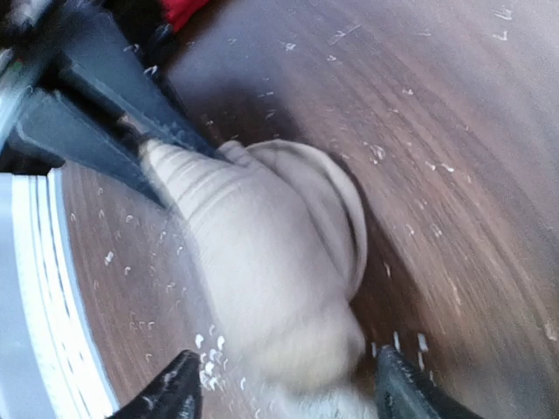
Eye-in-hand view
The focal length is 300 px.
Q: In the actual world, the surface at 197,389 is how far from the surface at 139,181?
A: The surface at 197,389 and the surface at 139,181 are 7.7 cm apart.
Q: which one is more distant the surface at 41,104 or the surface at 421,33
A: Out of the surface at 41,104 and the surface at 421,33, the one further from the camera is the surface at 421,33.
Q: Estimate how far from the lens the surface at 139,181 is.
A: From where the picture was taken, the surface at 139,181 is about 9.1 cm away.
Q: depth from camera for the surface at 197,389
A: The distance between the lens and the surface at 197,389 is 9.1 cm.
